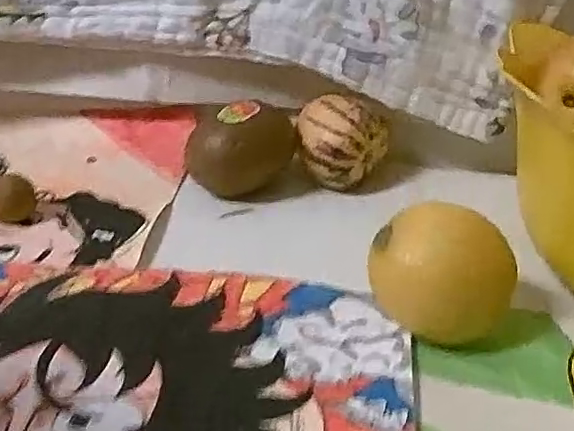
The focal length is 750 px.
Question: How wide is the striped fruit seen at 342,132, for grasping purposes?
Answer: I'd estimate 5.3 cm.

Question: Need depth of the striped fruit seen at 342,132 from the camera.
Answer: It's roughly 39.5 cm from the lens.

